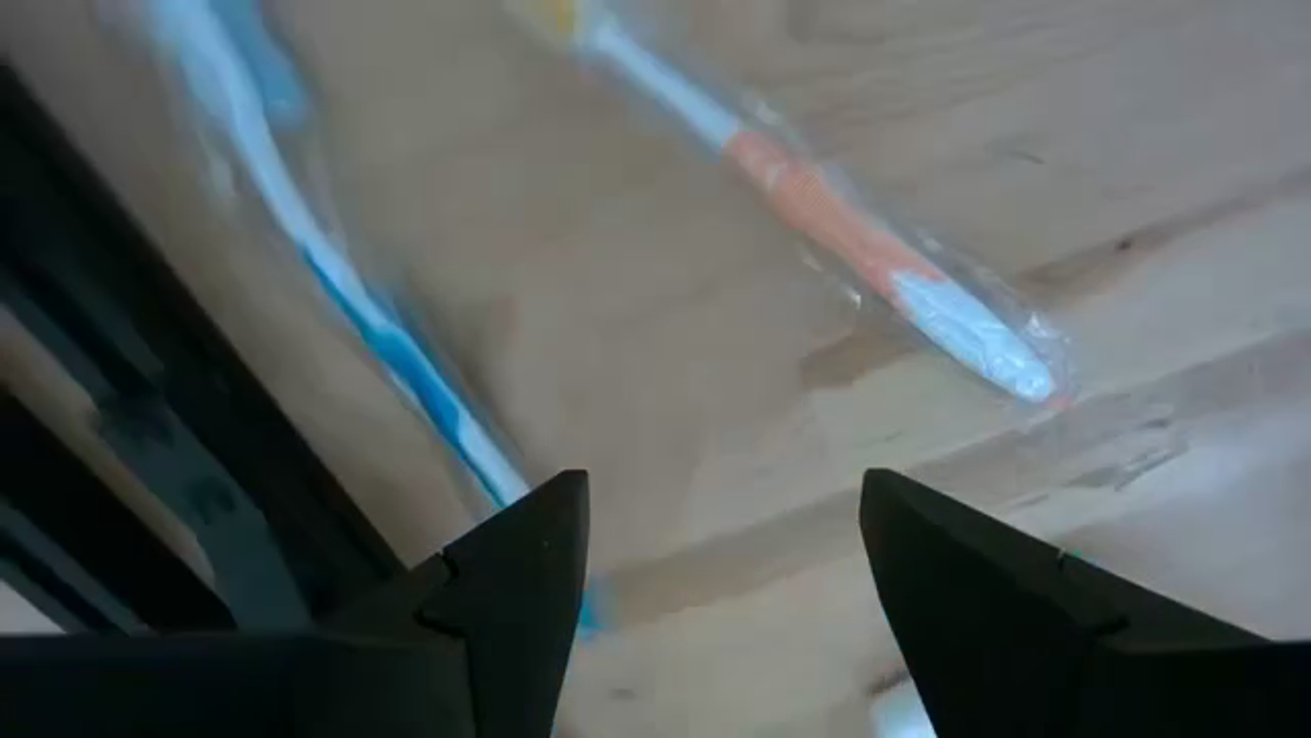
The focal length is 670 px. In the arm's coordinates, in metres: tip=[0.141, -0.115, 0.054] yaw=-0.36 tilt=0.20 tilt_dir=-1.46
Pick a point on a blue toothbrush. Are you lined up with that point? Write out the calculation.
Blue toothbrush: pixel (330, 290)
Where the gripper would land: (677, 319)
Error right in the image ~ -0.082 m
Error up in the image ~ 0.011 m
Image right, in the arm's axes = (cos(yaw), sin(yaw)) = (cos(-0.36), sin(-0.36)) = (0.936, -0.352)
Image up, in the arm's axes = (-sin(yaw), cos(yaw)) = (0.352, 0.936)
Move = error right * image right + error up * image up = -0.082 * (0.936, -0.352) + 0.011 * (0.352, 0.936) = (-0.073, 0.039) m
Goal = tip + move = (0.141, -0.115) + (-0.073, 0.039) = (0.068, -0.076) m
Length of the move = sqrt((-0.073)**2 + 0.039**2) = 0.083 m
Lined up (within 0.02 m)? 0.083 >= 0.02, so no
